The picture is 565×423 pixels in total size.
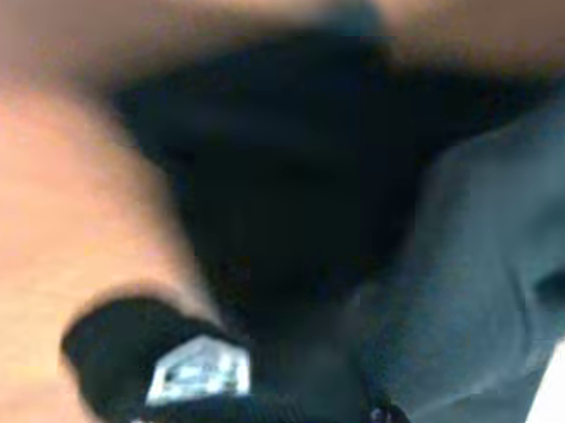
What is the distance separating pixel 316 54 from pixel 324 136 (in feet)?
0.148

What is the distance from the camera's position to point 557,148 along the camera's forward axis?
0.265m

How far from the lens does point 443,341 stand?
26.2cm

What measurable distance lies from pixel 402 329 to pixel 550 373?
0.386 feet

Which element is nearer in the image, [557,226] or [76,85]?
[557,226]

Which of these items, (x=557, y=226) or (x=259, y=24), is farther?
(x=259, y=24)

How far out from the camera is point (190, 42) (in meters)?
0.302

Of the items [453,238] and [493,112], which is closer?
[453,238]

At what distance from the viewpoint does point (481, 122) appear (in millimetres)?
309

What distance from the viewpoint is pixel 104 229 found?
0.295 metres

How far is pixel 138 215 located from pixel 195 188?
31mm

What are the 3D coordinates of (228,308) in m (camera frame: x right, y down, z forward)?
(-0.027, 0.051, 0.295)

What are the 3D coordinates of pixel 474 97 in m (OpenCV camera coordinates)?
(0.109, -0.065, 0.309)

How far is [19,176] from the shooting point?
294 millimetres

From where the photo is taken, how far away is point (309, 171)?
0.988 feet

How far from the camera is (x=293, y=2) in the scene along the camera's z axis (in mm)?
306

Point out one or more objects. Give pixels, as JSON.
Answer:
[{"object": "small white label", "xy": [197, 375]}]

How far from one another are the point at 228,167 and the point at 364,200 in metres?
0.074
